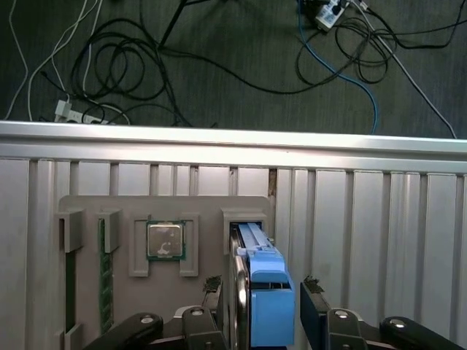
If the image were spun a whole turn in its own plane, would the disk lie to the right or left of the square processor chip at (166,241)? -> right
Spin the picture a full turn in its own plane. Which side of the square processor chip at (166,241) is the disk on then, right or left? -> right
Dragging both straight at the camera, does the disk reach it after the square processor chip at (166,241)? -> no
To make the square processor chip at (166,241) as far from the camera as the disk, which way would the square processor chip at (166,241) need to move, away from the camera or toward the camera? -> toward the camera
